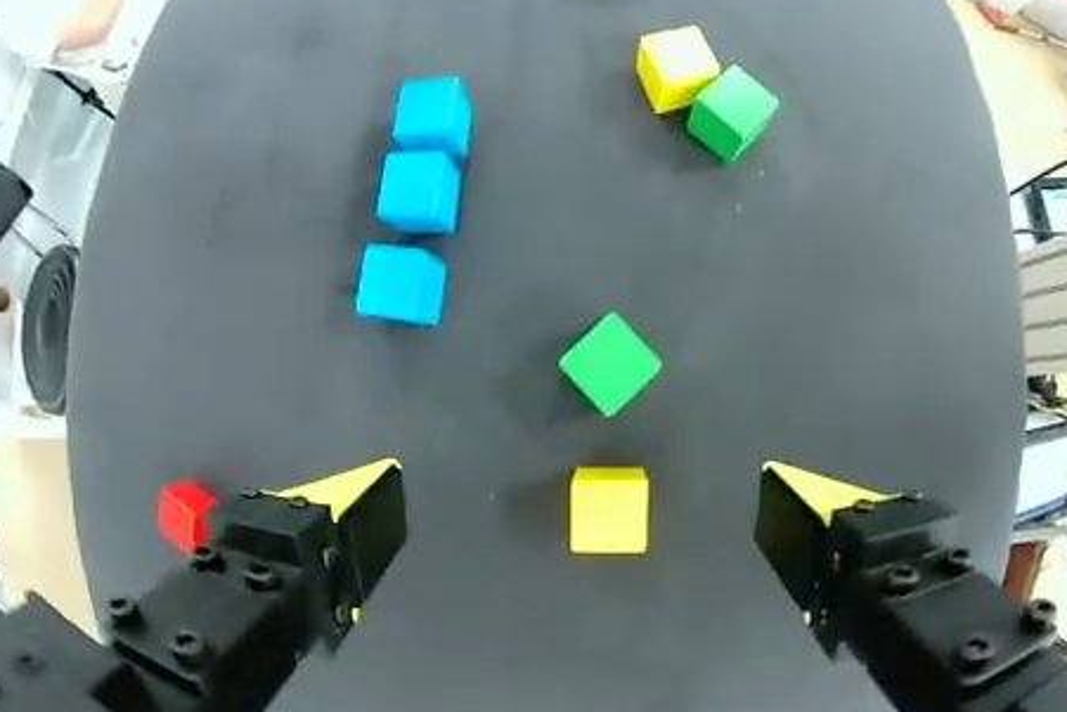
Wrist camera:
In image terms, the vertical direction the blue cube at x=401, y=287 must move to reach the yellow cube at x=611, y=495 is down.
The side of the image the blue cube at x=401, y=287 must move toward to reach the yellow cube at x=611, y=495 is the right.
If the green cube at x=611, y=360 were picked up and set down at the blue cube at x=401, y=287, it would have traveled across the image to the left.
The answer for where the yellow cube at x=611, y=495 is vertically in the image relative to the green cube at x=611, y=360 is down.
